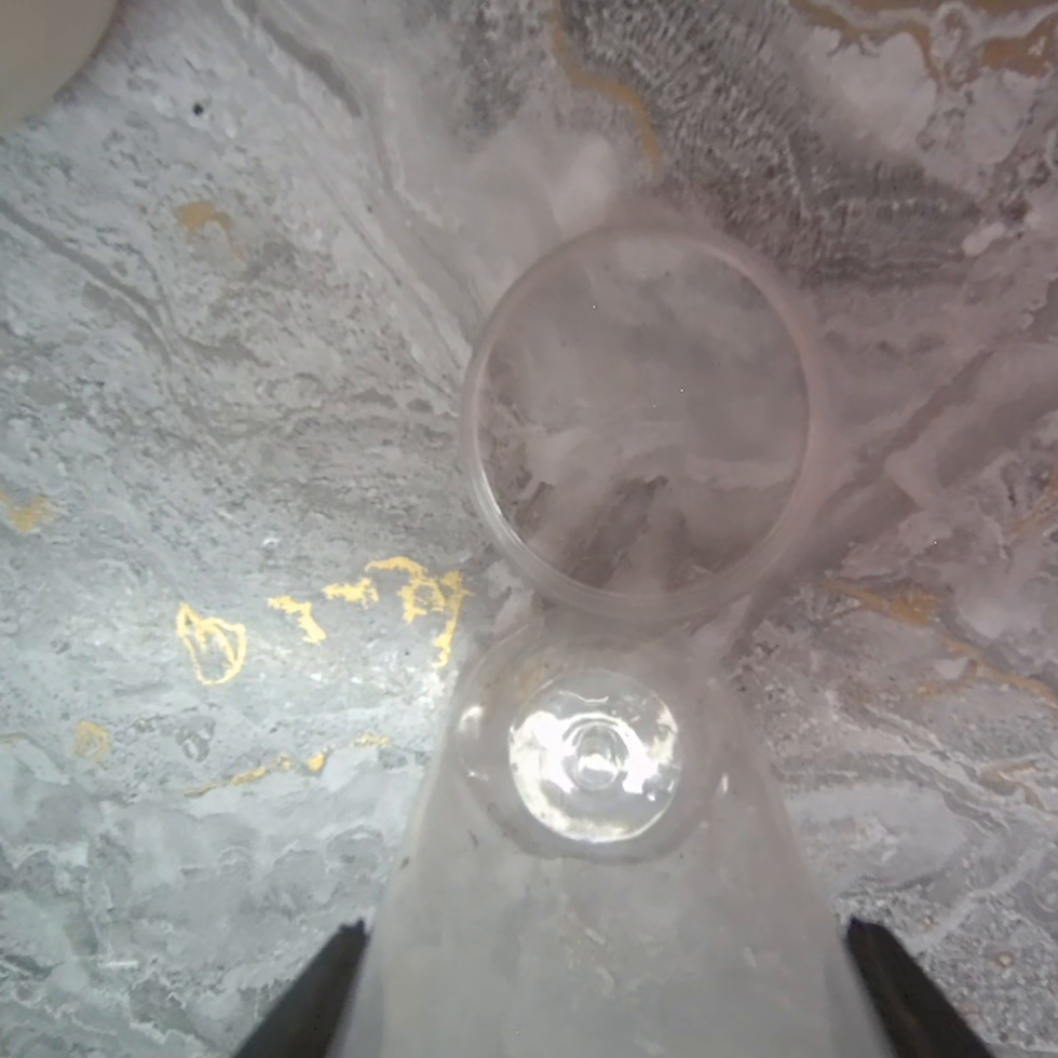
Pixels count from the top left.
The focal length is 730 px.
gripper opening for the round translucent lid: 71 millimetres.
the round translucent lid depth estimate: 138 millimetres.
